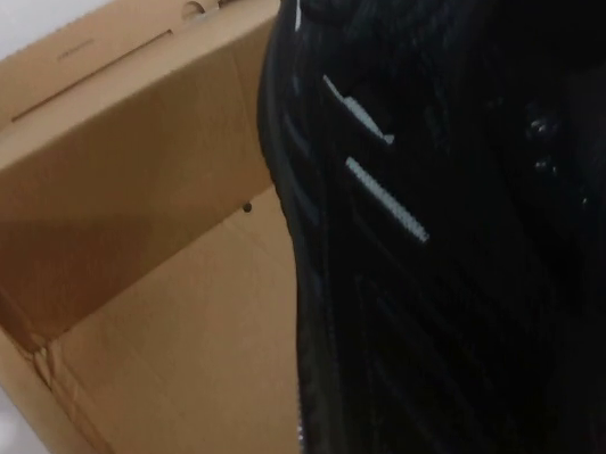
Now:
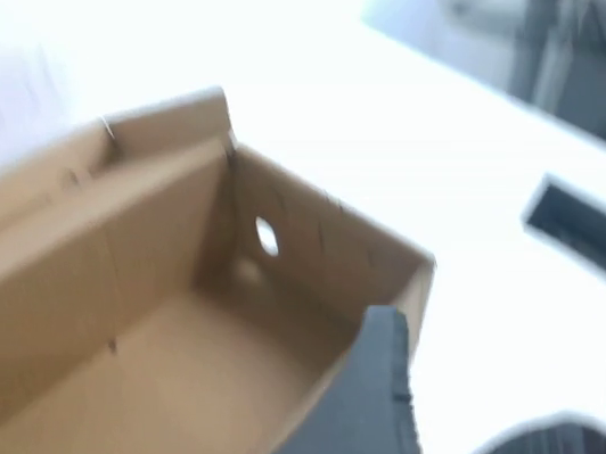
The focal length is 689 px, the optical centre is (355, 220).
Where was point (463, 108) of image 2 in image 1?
out of view
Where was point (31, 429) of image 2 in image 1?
[159, 303]
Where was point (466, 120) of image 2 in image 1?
out of view
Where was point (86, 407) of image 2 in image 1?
[221, 280]
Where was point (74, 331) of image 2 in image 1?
[204, 189]
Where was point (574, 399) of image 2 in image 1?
out of view
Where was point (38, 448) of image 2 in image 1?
[167, 326]
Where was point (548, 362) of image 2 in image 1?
out of view
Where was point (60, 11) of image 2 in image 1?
out of view
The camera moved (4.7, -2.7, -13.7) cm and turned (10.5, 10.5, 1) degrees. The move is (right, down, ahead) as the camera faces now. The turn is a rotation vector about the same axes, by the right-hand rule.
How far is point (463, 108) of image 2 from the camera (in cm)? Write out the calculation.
Match in image 1: out of view, so can't triangulate
Depth by eye ≈ 94.3 cm
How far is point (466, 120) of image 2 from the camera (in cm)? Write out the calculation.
Match in image 1: out of view, so can't triangulate
Depth by eye ≈ 92.3 cm
